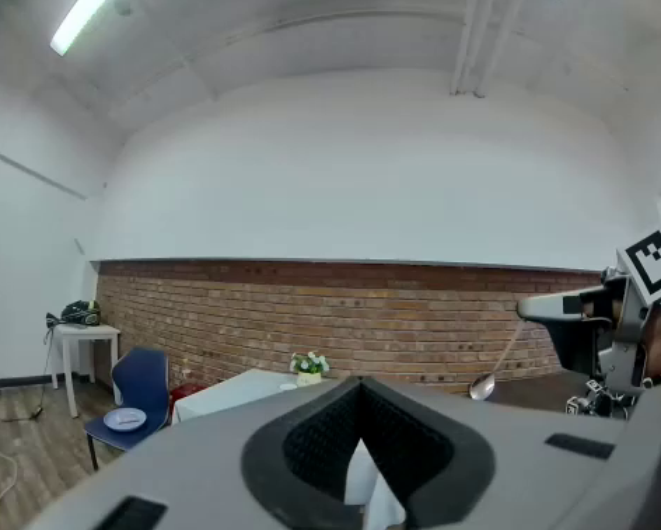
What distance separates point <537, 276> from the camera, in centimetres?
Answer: 96.4
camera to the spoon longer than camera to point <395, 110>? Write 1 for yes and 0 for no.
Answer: 0
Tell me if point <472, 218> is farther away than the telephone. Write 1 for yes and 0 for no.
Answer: no telephone in view
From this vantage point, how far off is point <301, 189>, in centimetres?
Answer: 124.6
